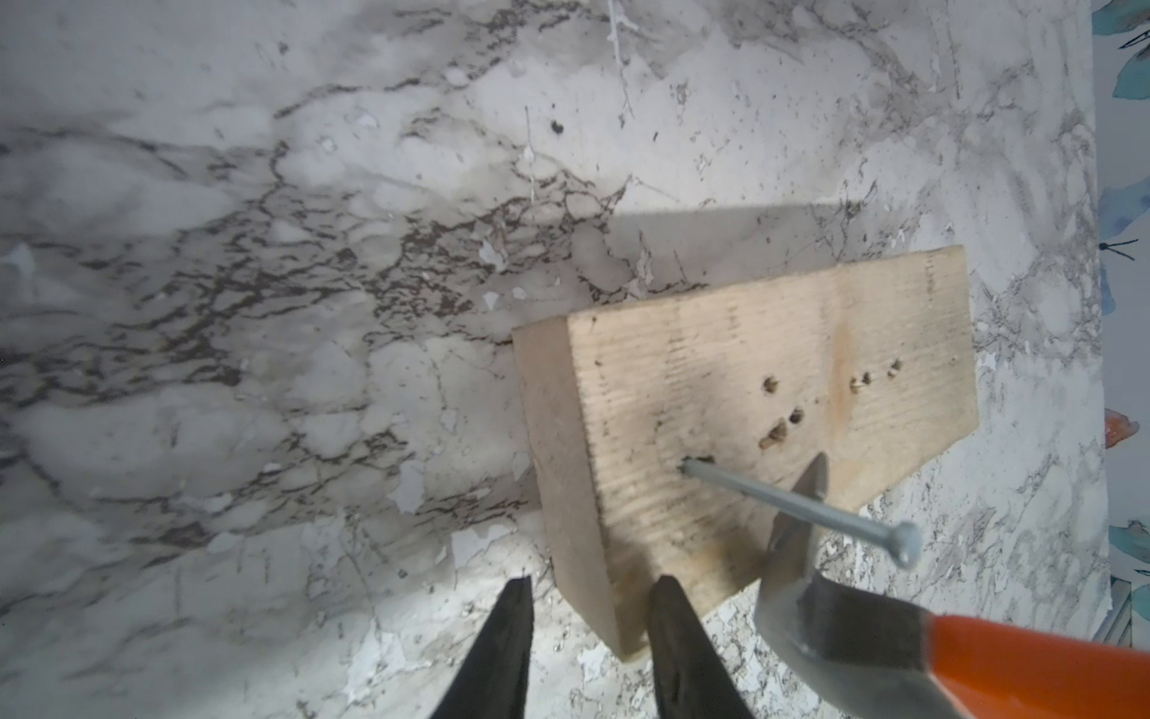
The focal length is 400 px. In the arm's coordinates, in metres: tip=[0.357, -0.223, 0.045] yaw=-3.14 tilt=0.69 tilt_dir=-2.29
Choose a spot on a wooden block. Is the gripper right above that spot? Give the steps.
Wooden block: at (764, 372)
Going straight down, the gripper lands at: (581, 594)
Gap right in the image ~ 0.052 m
Gap up in the image ~ 0.049 m
Image right, in the arm's axes = (cos(yaw), sin(yaw)) = (cos(-3.14), sin(-3.14)) = (-1.000, -0.002)
Image up, in the arm's axes = (-sin(yaw), cos(yaw)) = (0.002, -1.000)
Move = gap right * image right + gap up * image up = 0.052 * (-1.000, -0.002) + 0.049 * (0.002, -1.000) = (-0.052, -0.049) m
New position = tip + move = (0.357, -0.223) + (-0.052, -0.049) = (0.305, -0.272) m
Distance to move = sqrt((-0.052)**2 + (-0.049)**2) = 0.071 m
Lined up (within 0.02 m)? 0.071 >= 0.02, so no
